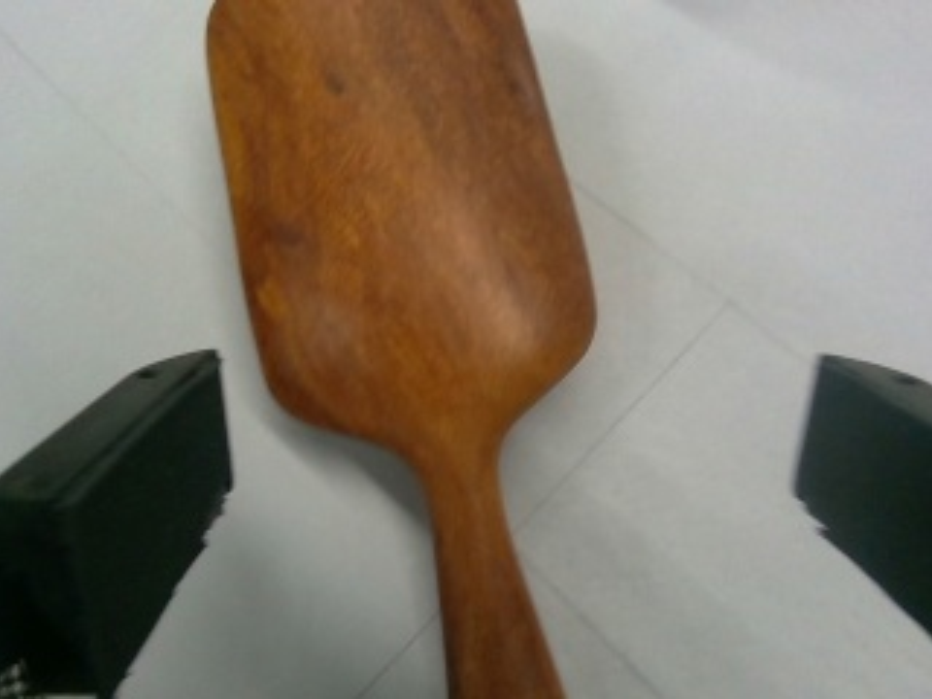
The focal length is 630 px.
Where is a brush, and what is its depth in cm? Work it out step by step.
Position in the image: (400, 219)
Endpoints: (266, 370), (596, 315)
Apparent size = √((596 − 266)² + (370 − 315)²) = 335 px
Real size ≈ 7.5 cm
Distance = focal length × real size ÷ apparent size = 630 × 7.5 ÷ 335 = 14.1 cm
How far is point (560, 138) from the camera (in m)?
0.201
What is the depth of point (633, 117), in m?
0.202
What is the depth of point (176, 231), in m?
0.200
